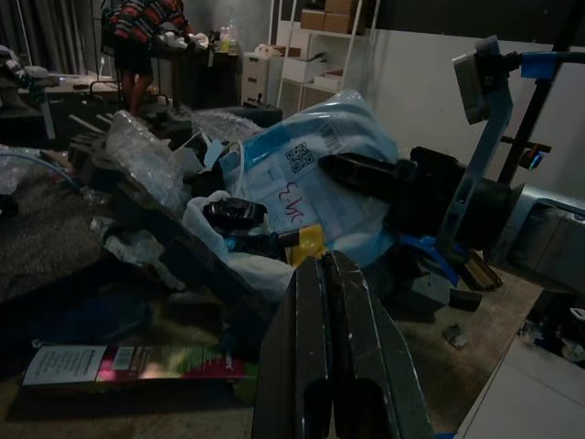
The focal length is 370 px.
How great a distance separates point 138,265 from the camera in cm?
25.6

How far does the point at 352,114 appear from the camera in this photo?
0.326 metres

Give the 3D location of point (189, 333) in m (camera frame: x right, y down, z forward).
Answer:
(-0.081, 0.086, 0.277)

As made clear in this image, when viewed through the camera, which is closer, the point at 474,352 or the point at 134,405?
the point at 134,405

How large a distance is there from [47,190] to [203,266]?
0.664 feet

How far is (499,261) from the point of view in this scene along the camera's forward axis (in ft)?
0.812

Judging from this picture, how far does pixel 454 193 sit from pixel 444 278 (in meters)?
0.114

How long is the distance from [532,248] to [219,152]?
0.903 feet

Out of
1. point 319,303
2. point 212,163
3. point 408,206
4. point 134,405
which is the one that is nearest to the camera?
point 319,303

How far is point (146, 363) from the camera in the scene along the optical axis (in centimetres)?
22.7

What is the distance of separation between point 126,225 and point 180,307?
0.080 meters

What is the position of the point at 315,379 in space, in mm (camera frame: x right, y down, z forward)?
(3, 28, 65)

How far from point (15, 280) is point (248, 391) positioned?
0.163 m

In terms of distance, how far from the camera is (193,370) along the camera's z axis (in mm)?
229

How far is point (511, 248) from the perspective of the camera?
0.794 feet

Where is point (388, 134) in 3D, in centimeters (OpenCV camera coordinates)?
(7.7, -7.1, 32.2)

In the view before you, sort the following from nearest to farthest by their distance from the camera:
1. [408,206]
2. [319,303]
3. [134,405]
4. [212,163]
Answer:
[319,303]
[134,405]
[408,206]
[212,163]

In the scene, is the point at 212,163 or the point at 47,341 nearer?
the point at 47,341

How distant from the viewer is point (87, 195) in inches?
12.80

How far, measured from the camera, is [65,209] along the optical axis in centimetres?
31.1

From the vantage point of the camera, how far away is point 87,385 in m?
0.214

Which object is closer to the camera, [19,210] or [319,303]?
[319,303]

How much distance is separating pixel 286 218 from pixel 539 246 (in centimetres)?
18.2
